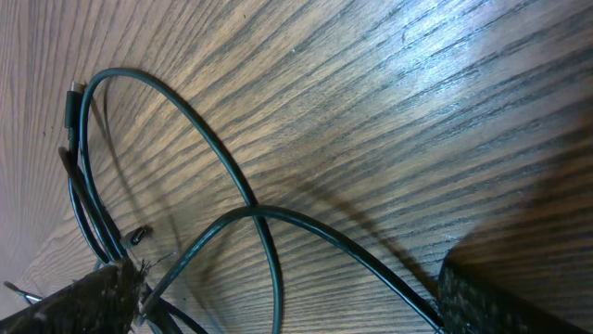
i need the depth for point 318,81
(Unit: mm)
Point 318,81 sits about 99mm away.
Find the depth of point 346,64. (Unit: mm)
Depth: 92mm.
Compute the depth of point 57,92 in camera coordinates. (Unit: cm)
21.5cm, roughly.
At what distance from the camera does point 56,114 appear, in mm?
It's roughly 230mm from the lens.
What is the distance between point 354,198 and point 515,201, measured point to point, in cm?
About 4.7cm apart.
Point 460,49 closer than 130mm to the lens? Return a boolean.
True
